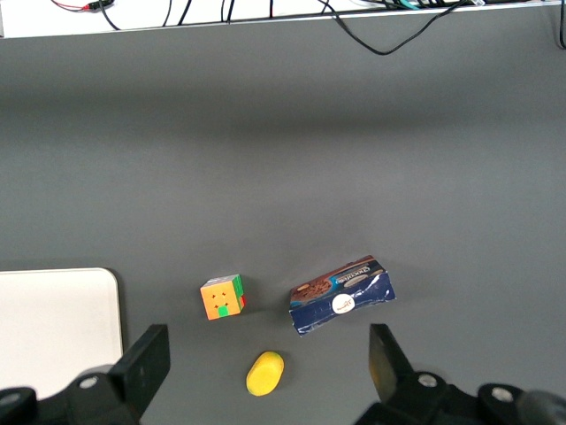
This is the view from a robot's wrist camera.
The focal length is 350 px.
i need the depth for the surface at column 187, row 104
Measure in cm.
61.6 centimetres

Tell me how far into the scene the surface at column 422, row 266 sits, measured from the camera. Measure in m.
0.621 metres

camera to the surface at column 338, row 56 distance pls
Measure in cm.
60.4 centimetres

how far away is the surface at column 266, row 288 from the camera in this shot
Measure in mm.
630 millimetres

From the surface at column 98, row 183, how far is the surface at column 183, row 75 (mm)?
244 millimetres

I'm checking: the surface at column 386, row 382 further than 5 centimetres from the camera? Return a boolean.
true

